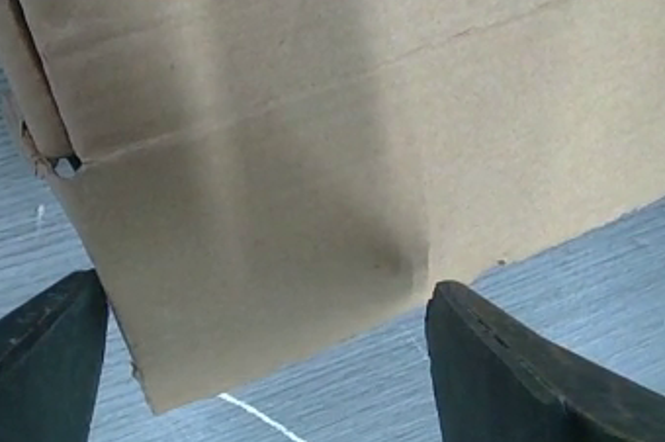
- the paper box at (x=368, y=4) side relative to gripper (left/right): Right.
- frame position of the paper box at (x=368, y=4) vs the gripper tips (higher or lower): Higher.
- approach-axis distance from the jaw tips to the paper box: 2.2 cm.
